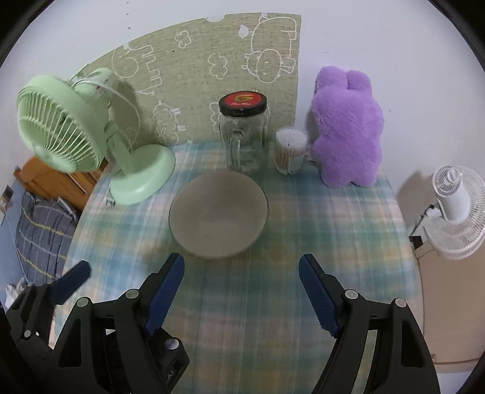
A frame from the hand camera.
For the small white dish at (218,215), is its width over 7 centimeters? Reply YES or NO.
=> YES
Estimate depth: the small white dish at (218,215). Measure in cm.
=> 26.8 centimeters
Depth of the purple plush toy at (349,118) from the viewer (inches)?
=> 9.2 inches
